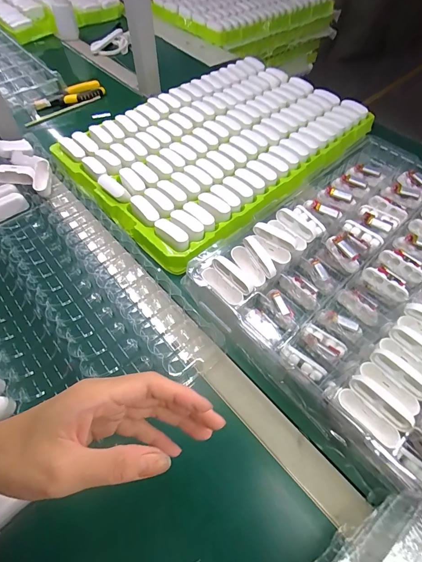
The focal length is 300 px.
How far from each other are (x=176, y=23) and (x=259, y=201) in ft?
2.629

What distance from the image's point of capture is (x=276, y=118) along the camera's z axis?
0.637 m

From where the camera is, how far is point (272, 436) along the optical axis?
35.2 cm

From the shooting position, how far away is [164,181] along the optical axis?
0.535m

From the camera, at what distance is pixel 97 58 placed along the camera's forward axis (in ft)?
2.826

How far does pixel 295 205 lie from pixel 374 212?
12.0cm

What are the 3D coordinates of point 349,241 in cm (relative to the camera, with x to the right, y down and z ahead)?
(20.5, -5.8, 44.8)

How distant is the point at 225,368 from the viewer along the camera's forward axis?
390mm

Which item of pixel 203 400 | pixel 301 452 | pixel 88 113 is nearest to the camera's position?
pixel 203 400

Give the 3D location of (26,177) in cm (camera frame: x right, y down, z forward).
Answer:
(-31.8, -17.8, 52.1)

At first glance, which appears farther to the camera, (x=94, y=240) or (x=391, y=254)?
(x=94, y=240)

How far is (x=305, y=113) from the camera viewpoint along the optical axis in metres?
0.645

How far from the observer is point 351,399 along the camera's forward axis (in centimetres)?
33.4

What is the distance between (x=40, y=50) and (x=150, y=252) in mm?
927

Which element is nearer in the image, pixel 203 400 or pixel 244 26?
pixel 203 400

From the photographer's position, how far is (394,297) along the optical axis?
40.7 centimetres

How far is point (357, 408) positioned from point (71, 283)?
0.410 m

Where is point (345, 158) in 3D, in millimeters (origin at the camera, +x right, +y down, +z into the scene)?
(234, -214, 527)

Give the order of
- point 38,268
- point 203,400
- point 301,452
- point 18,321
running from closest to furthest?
point 203,400 → point 301,452 → point 18,321 → point 38,268

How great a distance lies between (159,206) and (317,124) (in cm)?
39.2

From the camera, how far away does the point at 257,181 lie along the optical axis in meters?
0.539

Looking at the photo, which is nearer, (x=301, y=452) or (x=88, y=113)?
(x=301, y=452)

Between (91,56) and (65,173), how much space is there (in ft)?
1.804
